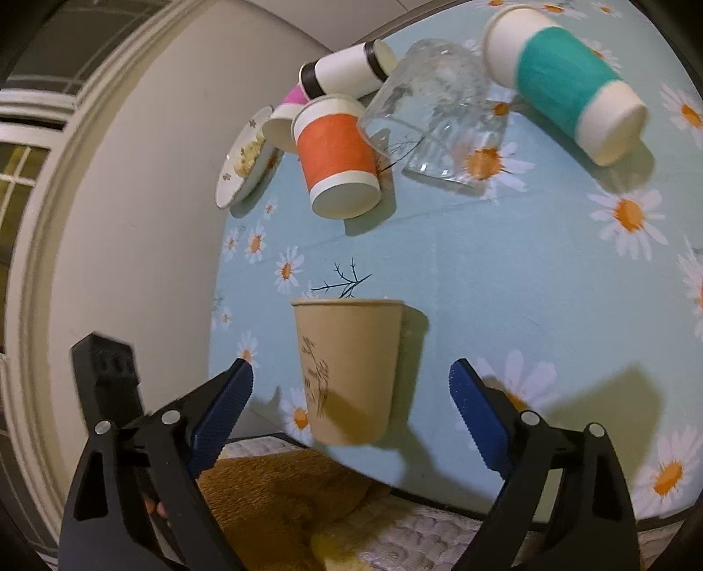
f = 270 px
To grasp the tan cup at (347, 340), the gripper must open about 6 cm.
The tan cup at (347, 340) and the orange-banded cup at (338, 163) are 12 cm apart.
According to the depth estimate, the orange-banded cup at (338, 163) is 18 cm from the camera.
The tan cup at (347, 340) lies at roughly 14 cm from the camera.
